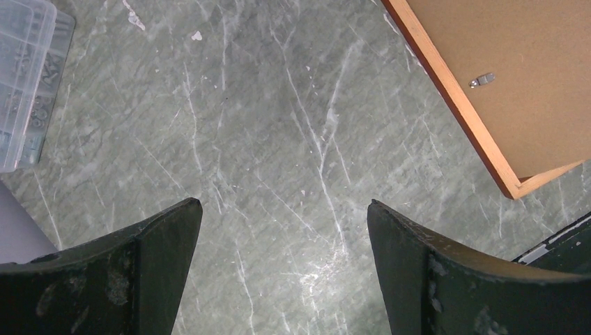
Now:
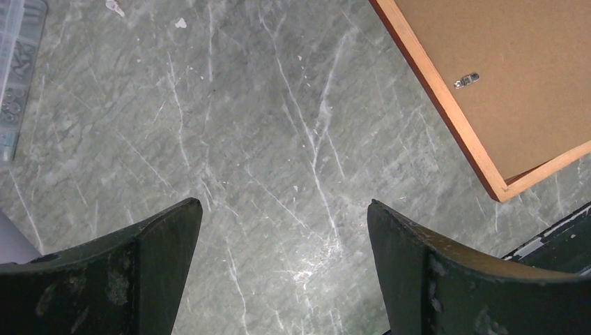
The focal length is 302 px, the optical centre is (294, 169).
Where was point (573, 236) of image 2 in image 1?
[578, 243]
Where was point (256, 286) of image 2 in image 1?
[263, 288]
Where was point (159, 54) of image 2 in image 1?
[176, 65]
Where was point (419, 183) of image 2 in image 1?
[423, 189]
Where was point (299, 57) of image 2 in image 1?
[307, 67]
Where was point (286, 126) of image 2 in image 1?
[294, 133]
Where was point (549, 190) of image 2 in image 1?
[553, 197]
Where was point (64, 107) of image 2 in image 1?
[87, 113]
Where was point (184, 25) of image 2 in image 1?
[200, 38]
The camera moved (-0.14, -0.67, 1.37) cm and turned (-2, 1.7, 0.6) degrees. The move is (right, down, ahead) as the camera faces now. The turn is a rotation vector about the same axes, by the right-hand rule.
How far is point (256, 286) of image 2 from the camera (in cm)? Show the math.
In image 1: (263, 288)
Lens distortion: small
Corrected for the turn = (263, 288) rotated by (2, -1.7, -0.6) degrees = (256, 277)
Disparity in y = 277 - 286 = -9 px, too small to triangulate
Depth by eye ≈ 36.8 cm
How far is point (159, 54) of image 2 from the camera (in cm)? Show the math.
In image 1: (176, 65)
Lens distortion: small
Corrected for the turn = (176, 65) rotated by (2, -1.7, -0.6) degrees = (163, 53)
Disparity in x = 163 - 159 = 4 px, too small to triangulate
Depth by eye ≈ 33.5 cm
